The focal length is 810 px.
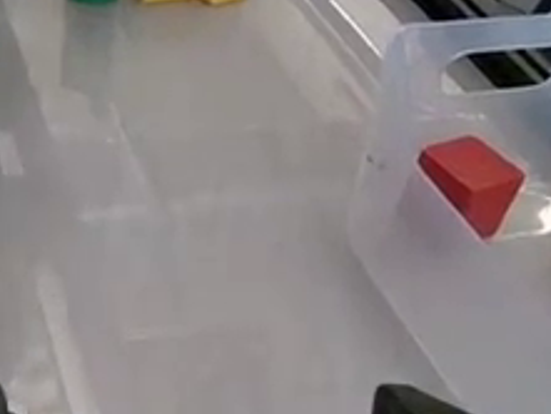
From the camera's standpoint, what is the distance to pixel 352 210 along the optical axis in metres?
0.341

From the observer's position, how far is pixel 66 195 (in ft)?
1.083

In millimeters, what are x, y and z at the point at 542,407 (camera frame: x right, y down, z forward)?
(79, 61, 260)

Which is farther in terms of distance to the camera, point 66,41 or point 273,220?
point 66,41

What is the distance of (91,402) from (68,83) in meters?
0.189

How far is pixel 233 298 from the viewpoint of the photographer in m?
0.308

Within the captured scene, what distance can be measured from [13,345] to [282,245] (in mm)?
121

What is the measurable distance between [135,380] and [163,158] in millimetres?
125

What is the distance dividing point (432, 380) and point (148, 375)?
0.338 ft

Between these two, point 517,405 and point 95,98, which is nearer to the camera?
point 517,405

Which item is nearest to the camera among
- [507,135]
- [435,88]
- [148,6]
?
[435,88]

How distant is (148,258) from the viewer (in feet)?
1.028

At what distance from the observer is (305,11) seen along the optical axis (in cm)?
49.9

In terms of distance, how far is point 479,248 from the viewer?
0.277m

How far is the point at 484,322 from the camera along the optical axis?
0.279 meters

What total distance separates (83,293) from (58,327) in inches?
0.77

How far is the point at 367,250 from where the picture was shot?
1.101 feet

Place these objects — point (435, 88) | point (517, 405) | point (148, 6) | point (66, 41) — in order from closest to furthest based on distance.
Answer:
1. point (517, 405)
2. point (435, 88)
3. point (66, 41)
4. point (148, 6)

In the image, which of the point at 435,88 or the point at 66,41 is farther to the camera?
the point at 66,41

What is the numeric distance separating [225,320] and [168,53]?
18.4 centimetres

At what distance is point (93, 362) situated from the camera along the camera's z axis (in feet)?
0.881

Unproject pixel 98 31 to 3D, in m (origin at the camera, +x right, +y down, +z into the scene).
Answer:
(-0.095, -0.094, 0.436)

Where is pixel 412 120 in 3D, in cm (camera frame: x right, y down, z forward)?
(4.9, -3.1, 32.4)
